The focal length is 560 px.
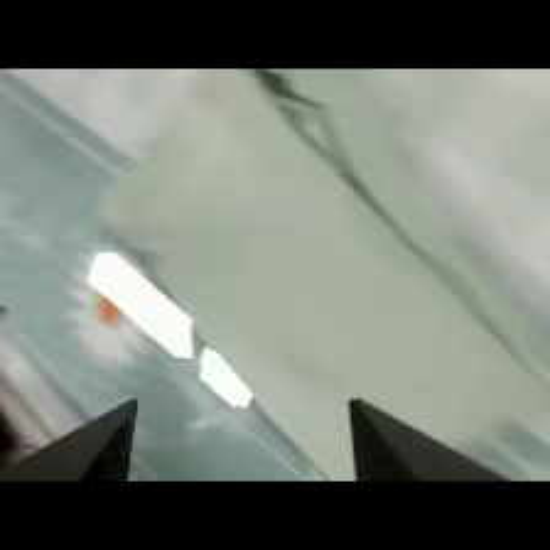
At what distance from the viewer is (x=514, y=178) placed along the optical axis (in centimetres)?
29.2

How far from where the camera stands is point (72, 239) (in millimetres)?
555

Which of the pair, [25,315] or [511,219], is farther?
[25,315]

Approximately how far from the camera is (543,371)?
31.3cm

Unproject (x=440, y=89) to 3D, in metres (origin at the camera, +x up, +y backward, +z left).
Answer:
(0.116, -0.304, -0.109)

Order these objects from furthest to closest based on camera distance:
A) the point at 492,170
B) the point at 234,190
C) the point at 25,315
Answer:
1. the point at 25,315
2. the point at 234,190
3. the point at 492,170

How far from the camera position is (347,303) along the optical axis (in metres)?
0.378

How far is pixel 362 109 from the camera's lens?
0.336 meters

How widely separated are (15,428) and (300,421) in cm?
39.0

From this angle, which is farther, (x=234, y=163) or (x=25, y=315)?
(x=25, y=315)

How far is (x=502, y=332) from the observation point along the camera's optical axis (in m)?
0.321

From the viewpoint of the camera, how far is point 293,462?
0.437m

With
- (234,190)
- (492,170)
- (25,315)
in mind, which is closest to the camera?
(492,170)

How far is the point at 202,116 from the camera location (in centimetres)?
41.7

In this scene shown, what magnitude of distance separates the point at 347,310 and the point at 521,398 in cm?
11.6

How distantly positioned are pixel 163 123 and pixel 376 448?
34.8 centimetres

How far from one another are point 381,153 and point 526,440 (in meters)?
0.189

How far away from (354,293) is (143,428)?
272 millimetres

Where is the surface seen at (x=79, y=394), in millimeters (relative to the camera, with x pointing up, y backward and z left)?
(-94, -599, 169)

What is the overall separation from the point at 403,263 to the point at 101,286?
304mm

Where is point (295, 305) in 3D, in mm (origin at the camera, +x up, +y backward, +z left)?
(0, -404, -41)

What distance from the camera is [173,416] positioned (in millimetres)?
513

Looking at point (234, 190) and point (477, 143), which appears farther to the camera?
point (234, 190)
